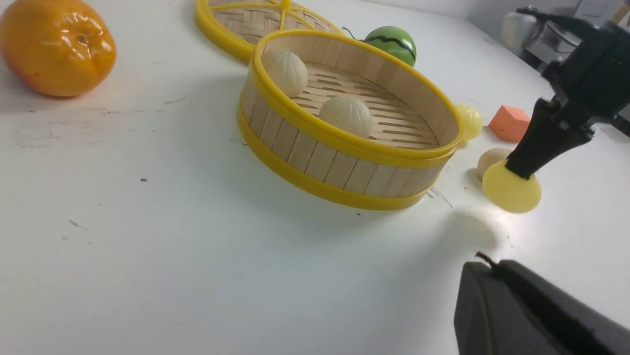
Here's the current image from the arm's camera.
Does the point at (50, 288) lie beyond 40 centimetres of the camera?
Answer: no
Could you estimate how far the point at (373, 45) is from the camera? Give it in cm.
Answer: 56.6 centimetres
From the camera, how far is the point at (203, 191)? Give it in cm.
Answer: 34.4 centimetres
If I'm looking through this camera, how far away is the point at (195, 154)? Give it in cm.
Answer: 37.3 centimetres
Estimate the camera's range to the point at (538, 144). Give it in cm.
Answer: 39.0 centimetres
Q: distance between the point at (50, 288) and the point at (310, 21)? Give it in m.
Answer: 0.475 metres
